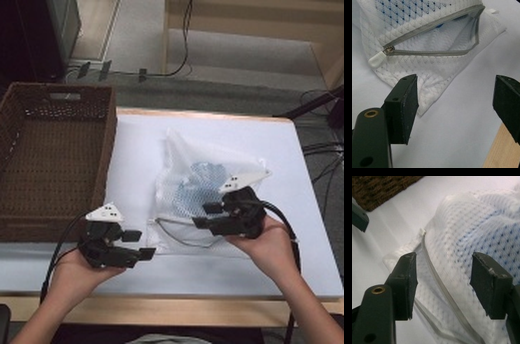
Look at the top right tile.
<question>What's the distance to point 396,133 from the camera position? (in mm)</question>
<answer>~74 mm.</answer>
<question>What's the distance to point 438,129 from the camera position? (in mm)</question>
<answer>~161 mm.</answer>
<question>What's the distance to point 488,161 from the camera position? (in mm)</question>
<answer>~169 mm.</answer>
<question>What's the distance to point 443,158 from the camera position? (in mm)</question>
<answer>~149 mm.</answer>
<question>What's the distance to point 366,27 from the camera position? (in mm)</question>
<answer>~156 mm.</answer>
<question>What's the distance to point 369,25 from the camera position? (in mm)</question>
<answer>~156 mm.</answer>
